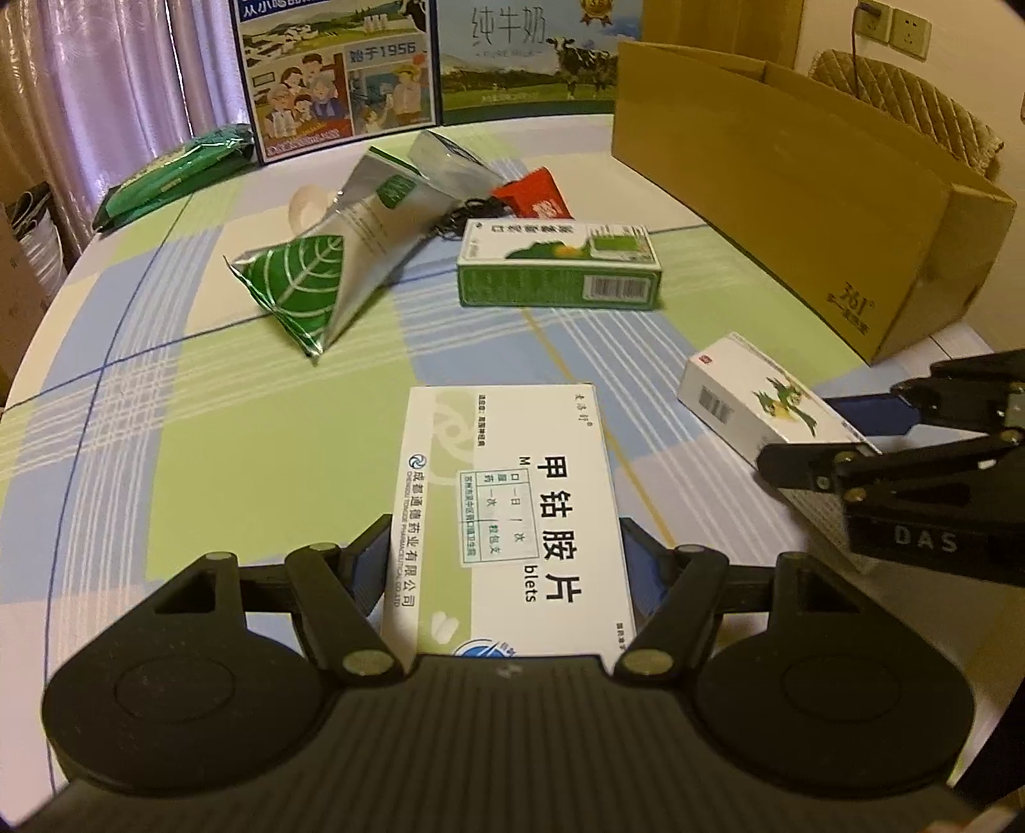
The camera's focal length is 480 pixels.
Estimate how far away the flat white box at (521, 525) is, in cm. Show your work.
Physical span ≈ 6.8 cm
Endpoints: (392, 524), (619, 527)
Span in the image = sqrt((619 - 392)^2 + (527 - 524)^2) = 227 px
Depth = focal length * physical span / span in the image = 480 * 6.8 / 227 = 14.4 cm
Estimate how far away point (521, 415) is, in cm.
16.6
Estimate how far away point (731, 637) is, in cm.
14.4
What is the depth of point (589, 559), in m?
0.130
